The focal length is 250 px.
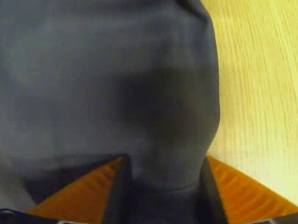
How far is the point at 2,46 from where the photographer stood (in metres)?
0.17

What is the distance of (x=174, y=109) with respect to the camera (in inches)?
5.96

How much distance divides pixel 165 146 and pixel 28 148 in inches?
3.68

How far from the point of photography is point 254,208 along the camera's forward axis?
9.4 cm

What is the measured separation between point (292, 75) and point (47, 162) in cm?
18.8

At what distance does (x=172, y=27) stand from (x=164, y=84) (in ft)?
0.16

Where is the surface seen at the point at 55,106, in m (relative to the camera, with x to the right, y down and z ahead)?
(-0.064, -0.002, 0.159)

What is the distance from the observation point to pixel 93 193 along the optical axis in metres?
0.11

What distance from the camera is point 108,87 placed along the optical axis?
0.520 ft

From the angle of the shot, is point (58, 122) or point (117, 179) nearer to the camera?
point (117, 179)

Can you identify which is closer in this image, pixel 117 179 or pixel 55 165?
pixel 117 179

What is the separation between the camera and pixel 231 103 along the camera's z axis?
0.16 metres

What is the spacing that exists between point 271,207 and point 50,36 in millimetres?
188

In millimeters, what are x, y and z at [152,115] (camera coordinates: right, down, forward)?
(2, 3, 153)

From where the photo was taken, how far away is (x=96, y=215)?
9.4 centimetres

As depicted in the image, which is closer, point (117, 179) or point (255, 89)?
point (117, 179)

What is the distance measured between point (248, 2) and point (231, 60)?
2.59 inches

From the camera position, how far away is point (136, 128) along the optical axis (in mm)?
153

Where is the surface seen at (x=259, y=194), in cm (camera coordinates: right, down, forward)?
(5.2, 4.9, 10.4)

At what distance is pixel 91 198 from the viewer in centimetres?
10.7

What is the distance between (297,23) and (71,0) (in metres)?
0.20
